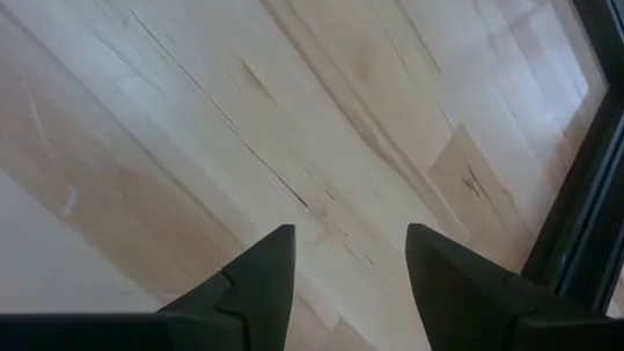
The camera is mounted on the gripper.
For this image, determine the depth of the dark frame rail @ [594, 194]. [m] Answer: I'd say 0.272 m.
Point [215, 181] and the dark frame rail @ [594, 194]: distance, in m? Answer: approx 0.276 m
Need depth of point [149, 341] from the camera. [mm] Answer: Roughly 36 mm.
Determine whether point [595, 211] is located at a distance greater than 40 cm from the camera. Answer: no
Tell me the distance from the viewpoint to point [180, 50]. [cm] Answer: The depth is 14.2 cm.
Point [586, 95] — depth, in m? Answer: That's 0.303 m.
